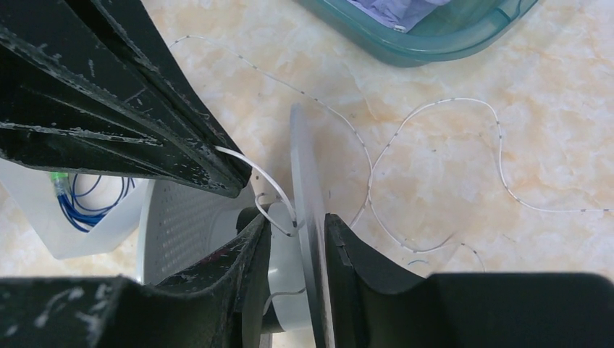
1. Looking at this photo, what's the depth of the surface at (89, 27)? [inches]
About 3.2 inches
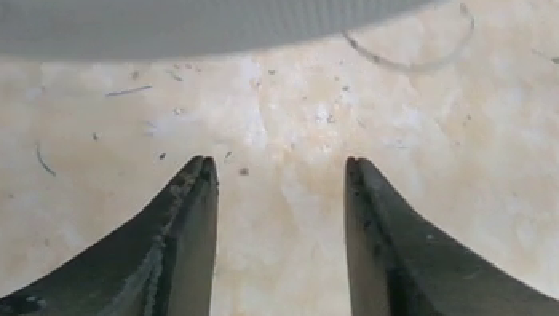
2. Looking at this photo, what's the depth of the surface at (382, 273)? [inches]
About 4.1 inches
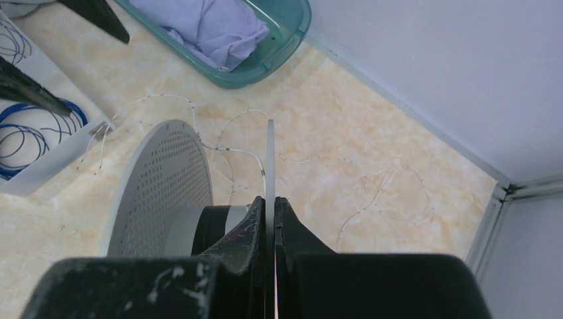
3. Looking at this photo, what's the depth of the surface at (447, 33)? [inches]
About 18.0 inches
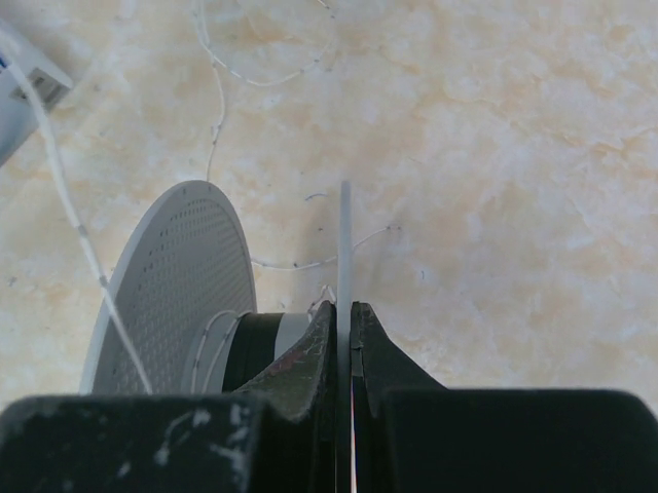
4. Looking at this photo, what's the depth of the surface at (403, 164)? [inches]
About 14.4 inches
